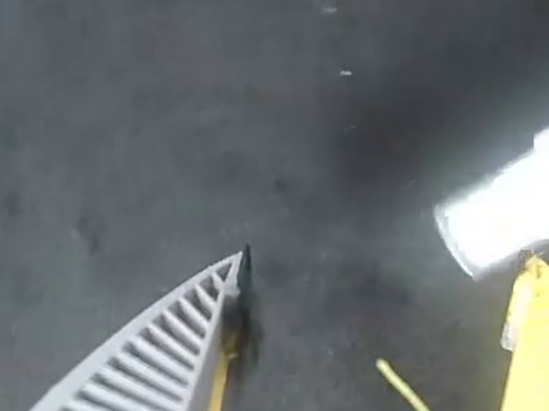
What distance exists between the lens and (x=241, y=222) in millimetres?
156

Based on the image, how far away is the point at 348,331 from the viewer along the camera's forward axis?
15.6 cm

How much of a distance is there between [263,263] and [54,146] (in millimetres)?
61

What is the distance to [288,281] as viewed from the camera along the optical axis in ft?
0.514

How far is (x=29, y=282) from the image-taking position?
18.0cm

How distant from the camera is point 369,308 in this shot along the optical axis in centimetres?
15.3

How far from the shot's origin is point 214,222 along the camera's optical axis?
15.8 centimetres

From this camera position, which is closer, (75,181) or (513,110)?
(513,110)

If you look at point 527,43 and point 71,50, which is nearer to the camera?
point 527,43

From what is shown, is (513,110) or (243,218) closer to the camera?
(513,110)

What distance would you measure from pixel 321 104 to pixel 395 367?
0.218 ft

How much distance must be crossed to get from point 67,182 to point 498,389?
119 mm

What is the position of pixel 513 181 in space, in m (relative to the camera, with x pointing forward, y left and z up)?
(0.133, -0.051, 0.005)

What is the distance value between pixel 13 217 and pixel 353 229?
0.093 m

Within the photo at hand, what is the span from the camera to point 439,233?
0.467 feet

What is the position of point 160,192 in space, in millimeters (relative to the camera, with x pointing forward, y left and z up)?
(160, 28, 3)

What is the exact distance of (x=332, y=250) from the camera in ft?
0.496

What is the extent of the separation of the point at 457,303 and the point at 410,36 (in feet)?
0.203

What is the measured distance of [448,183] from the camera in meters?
0.139

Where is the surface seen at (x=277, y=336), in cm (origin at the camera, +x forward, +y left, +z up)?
(16.2, -0.1, -3.3)

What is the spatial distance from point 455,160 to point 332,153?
0.028 m
